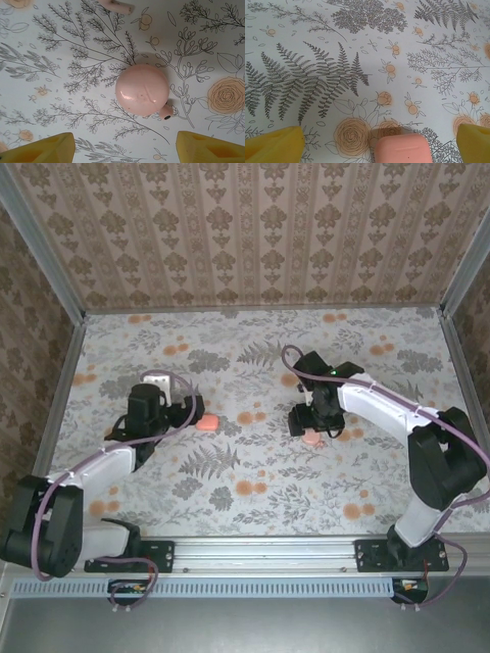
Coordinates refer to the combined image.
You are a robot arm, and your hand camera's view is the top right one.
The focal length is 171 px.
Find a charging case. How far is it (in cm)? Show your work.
Position in the image: (402, 154)
Opposite edges: (374, 154), (430, 154)
Span in pixels = 430 − 374 = 56 px
Physical span ≈ 5.9 cm
Distance = focal length × physical span / span in pixels = 171 × 5.9 / 56 = 18.0 cm
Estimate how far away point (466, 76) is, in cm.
26.6
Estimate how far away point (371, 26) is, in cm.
25.8
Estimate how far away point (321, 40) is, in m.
0.224
